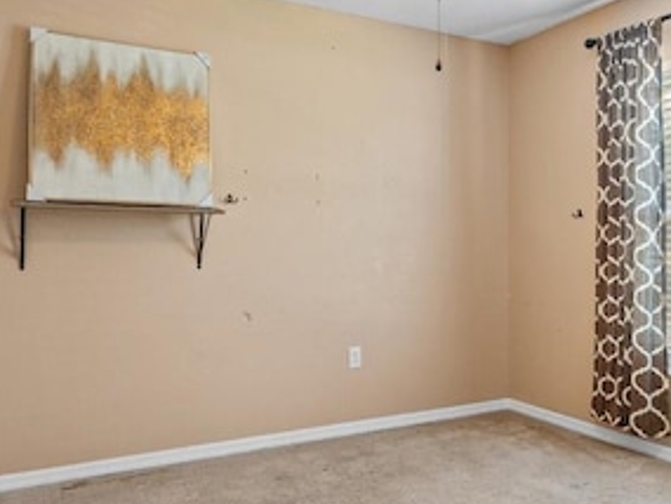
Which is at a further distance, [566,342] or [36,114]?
[566,342]

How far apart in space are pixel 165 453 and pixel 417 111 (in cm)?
244

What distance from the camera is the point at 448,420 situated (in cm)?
423

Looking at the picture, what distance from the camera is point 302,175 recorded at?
3.92 metres

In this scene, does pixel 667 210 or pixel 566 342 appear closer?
pixel 667 210

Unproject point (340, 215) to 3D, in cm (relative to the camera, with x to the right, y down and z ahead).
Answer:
(5, -21, 402)

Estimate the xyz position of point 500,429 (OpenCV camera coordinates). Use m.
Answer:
(1.00, 1.06, 3.97)

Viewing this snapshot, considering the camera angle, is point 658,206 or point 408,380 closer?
point 658,206

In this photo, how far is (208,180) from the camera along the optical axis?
3.56 metres

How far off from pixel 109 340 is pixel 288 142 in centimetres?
140

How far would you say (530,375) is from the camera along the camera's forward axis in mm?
4281

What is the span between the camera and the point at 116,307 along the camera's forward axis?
11.4ft

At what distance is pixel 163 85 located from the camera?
11.5 ft

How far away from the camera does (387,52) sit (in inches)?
164

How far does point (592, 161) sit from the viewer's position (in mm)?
3802

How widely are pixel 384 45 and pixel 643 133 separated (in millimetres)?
1643

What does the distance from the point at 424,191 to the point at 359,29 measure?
3.47ft

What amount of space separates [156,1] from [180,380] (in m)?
1.93

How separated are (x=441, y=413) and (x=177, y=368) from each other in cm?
167

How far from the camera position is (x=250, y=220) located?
378cm

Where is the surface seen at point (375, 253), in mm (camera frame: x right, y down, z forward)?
(265, 7, 4124)
